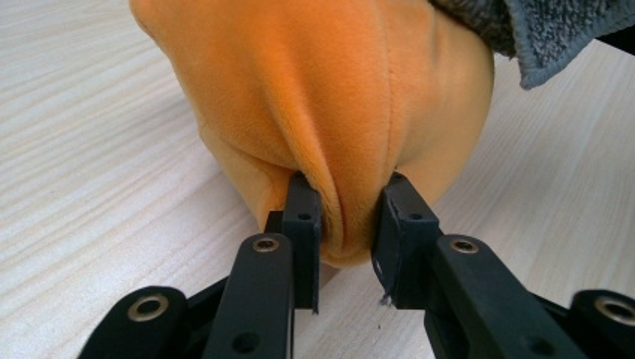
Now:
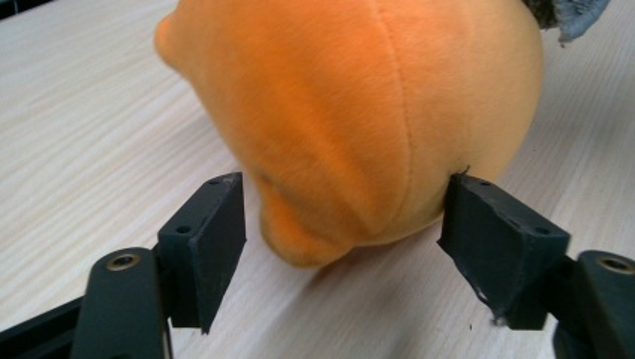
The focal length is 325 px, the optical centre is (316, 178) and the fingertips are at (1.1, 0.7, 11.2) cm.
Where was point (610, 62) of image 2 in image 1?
[536, 111]
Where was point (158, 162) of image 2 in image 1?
[106, 135]
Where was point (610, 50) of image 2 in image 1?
[538, 100]
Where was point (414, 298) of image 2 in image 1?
[337, 298]
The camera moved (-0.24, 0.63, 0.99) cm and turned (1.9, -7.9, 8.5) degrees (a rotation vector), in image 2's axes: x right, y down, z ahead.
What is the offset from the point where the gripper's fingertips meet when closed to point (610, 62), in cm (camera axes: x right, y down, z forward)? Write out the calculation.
In image 1: (536, 111)
Lens distortion: small, but the point shifts too little to triangulate reliably
Depth ~ 20.2 cm
Right of the camera ~ 18.4 cm
Down from the camera ~ -7.3 cm
From the fingertips = (right, down, depth) - fingertips = (18.4, -7.3, 20.2) - (1.1, 0.7, 11.2) = (17.3, -8.0, 9.0) cm
If I closed now, would that point be between the fingertips? no
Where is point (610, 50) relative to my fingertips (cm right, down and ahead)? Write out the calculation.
In image 1: (538, 100)
Lens distortion: small
With the camera's turn undone = (538, 100) rotated by (-1.9, 7.9, -8.5) degrees = (593, 65)
Shift in x = 593 - 610 = -17 px
Pixels from centre = 593 - 316 = 277 px
Depth = (focal length * move right - pixels from centre * move ahead) / shift = (325 * (-0.24) - 277 * 0.99) / (-17) = (-78 - 274.23) / (-17) = -352.23 / (-17) = 20.7 cm
Right of the camera ~ 18.9 cm
Down from the camera ~ -8.3 cm
From the fingertips = (right, down, depth) - fingertips = (18.9, -8.3, 20.7) - (1.1, 0.7, 11.2) = (17.8, -9.0, 9.5) cm
If I closed now, would that point be between the fingertips? no
